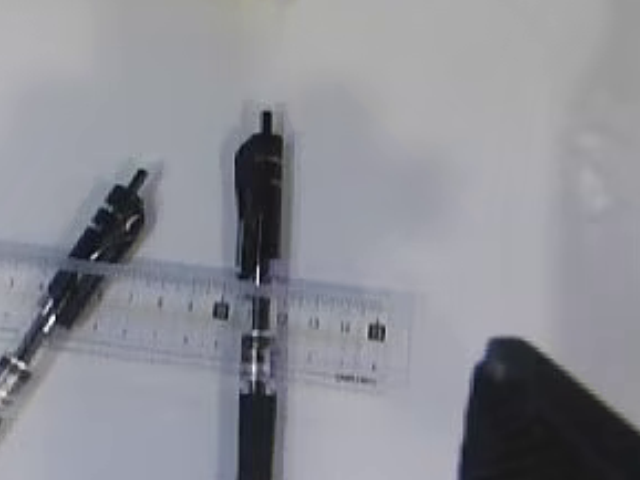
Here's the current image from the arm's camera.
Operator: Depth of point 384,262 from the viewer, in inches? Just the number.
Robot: 14.5
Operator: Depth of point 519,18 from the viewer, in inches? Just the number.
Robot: 15.1
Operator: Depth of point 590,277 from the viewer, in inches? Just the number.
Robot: 14.5
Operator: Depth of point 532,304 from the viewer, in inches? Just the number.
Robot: 14.4
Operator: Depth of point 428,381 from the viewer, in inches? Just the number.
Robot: 14.2
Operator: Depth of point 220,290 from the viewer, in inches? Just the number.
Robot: 14.0
